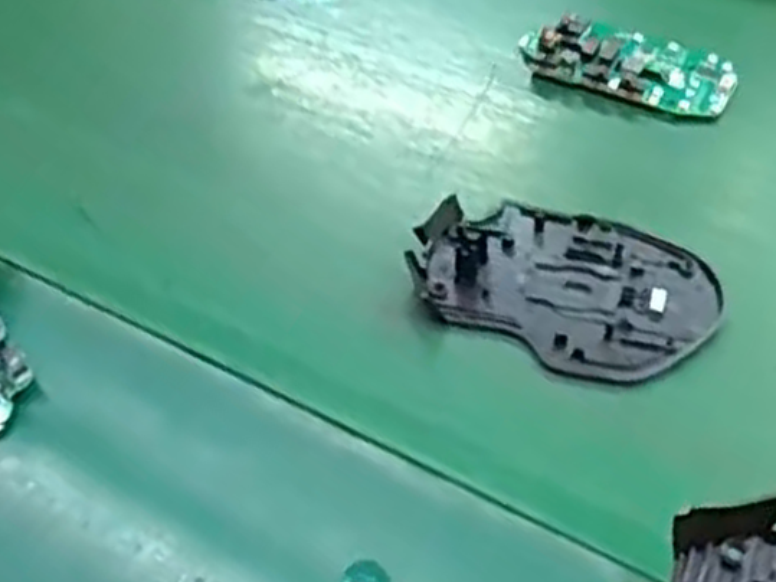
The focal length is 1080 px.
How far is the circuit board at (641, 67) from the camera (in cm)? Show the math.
Edges: (519, 38), (730, 98)
Real span ≈ 10.2 cm
Span in pixels = √((730 − 519)² + (98 − 38)²) = 219 px
Distance = focal length × real span ÷ span in pixels = 1080 × 10.2 ÷ 219 = 50.3 cm
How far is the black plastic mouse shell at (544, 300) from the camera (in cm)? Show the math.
Edges: (403, 254), (718, 329)
Real span ≈ 12.5 cm
Span in pixels = √((718 − 403)² + (329 − 254)²) = 324 px
Distance = focal length × real span ÷ span in pixels = 1080 × 12.5 ÷ 324 = 41.7 cm
